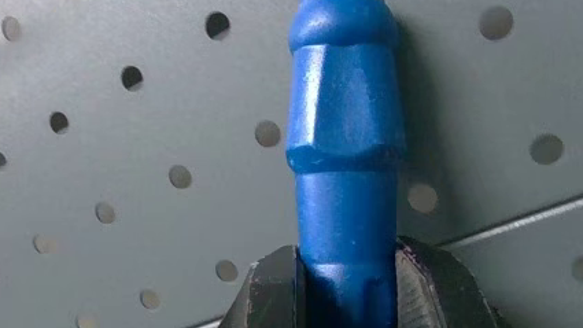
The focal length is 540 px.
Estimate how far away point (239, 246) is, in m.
0.133
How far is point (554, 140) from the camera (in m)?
0.107
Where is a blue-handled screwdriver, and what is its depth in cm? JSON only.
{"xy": [344, 148], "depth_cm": 8.8}
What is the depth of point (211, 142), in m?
0.129
